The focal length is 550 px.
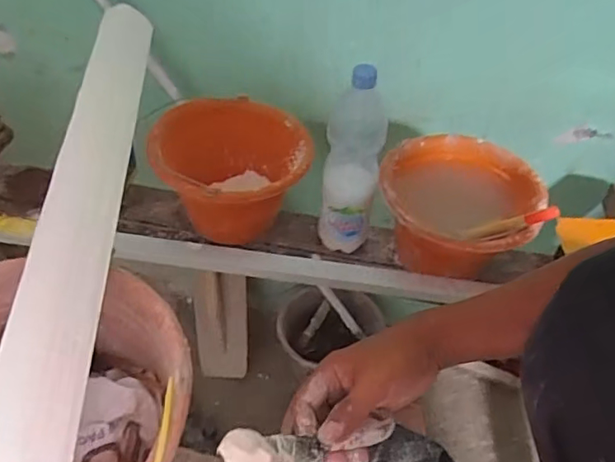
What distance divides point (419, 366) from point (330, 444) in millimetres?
102

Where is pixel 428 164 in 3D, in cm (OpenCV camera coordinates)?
(20.3, -11.2, 92.6)

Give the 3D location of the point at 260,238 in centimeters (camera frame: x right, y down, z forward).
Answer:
(-8.1, 1.2, 95.9)

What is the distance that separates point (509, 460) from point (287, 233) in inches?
36.54

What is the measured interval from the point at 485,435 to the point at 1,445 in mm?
1347

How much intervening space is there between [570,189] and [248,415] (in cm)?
98.0

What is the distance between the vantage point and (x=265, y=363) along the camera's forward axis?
1.57 m

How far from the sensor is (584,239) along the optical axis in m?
0.97

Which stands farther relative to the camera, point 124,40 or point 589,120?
point 589,120

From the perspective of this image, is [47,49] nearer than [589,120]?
No

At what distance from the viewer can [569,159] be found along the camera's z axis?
3.838ft

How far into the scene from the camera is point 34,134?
1441 millimetres

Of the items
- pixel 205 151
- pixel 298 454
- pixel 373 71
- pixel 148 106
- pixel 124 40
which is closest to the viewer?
pixel 298 454

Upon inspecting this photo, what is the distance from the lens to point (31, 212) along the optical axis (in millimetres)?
1006

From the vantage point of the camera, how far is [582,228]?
0.96 metres

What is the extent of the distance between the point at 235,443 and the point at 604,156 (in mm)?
1075

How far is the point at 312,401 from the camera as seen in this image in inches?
18.11

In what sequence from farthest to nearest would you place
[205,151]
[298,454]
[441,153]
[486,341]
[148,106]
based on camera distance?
[148,106] → [205,151] → [441,153] → [486,341] → [298,454]

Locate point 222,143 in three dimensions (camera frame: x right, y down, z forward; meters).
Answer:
(-0.156, -0.162, 1.017)

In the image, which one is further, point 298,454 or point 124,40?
point 124,40

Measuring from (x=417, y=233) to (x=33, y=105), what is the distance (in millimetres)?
1064

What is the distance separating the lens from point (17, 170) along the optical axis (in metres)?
1.04

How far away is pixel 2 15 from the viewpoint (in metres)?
1.16
